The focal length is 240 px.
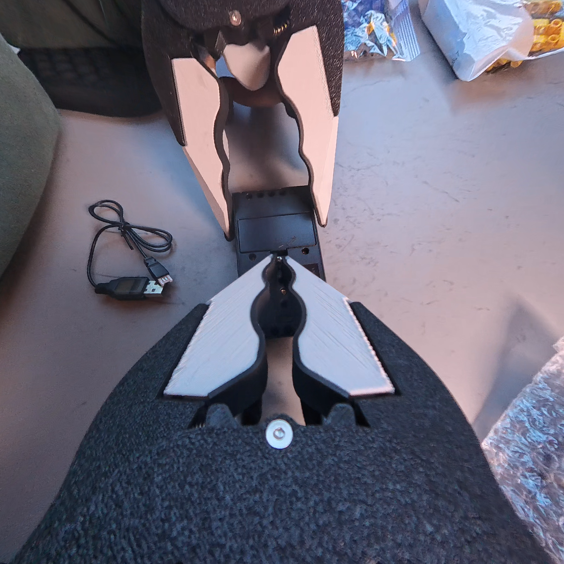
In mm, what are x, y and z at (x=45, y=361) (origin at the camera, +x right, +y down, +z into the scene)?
(-162, 55, 162)

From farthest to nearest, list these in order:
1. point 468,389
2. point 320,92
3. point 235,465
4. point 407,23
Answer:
1. point 407,23
2. point 468,389
3. point 320,92
4. point 235,465

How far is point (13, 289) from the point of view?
0.582 ft

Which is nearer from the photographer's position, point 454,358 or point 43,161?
point 454,358

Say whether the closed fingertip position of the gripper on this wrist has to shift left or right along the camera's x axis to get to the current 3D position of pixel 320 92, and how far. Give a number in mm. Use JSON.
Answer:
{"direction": "right", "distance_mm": 21}

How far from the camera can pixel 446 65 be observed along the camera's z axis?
0.792 ft

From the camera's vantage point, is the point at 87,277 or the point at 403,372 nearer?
the point at 403,372

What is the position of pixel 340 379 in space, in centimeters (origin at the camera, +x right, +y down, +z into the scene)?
(1.7, 2.8, 6.8)

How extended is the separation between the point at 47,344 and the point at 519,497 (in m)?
0.302

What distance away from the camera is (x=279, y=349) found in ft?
0.537

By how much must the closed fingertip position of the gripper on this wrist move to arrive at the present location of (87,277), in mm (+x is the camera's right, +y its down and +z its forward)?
(-143, 11, 22)

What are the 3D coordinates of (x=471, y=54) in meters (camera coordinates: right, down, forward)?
(0.171, -0.205, 0.213)

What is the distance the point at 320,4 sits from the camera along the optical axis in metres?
0.116

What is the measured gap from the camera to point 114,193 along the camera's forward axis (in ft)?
0.660

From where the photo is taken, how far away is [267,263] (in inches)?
4.88

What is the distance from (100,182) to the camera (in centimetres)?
20.5

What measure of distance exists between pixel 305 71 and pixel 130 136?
17.9 cm

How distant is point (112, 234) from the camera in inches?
7.49

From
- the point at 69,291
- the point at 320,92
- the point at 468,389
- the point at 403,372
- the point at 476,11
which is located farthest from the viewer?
the point at 476,11

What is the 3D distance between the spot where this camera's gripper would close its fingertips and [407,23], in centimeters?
29.4

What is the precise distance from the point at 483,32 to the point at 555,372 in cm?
28.6

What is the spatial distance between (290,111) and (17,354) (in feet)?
0.805

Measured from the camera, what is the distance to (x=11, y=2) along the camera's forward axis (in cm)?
19.6

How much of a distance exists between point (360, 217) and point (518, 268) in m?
0.123

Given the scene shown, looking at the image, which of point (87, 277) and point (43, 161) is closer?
point (87, 277)

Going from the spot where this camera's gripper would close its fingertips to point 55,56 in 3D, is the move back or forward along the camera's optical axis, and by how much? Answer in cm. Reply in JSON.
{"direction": "forward", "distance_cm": 6.9}

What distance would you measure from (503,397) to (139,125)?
14.28 inches
